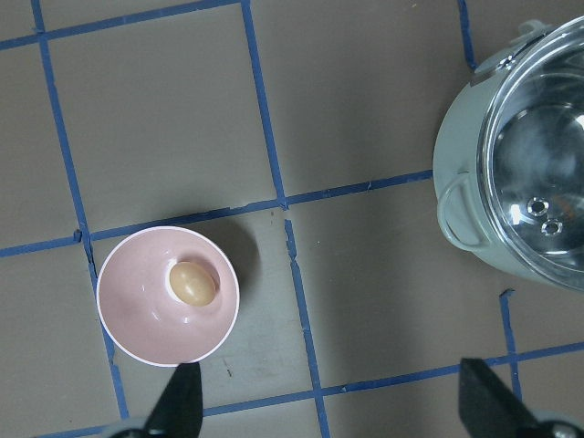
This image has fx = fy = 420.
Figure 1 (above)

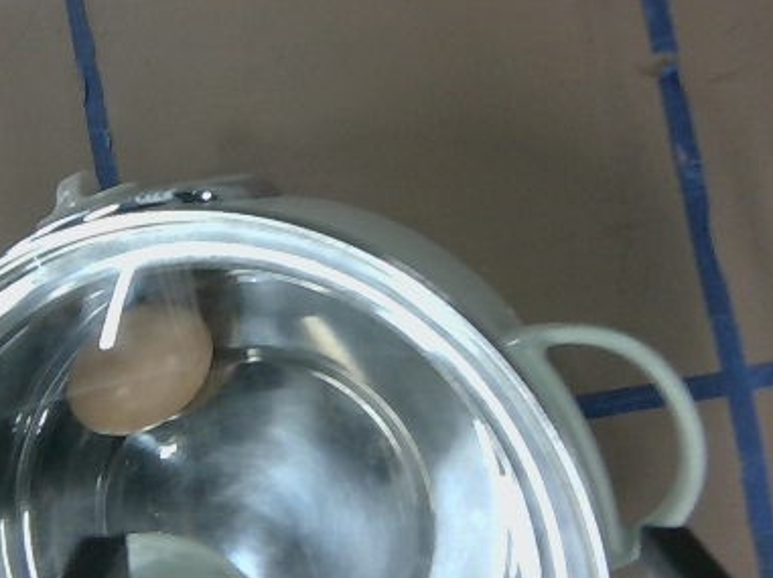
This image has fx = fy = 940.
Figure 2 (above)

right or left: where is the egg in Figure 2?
left
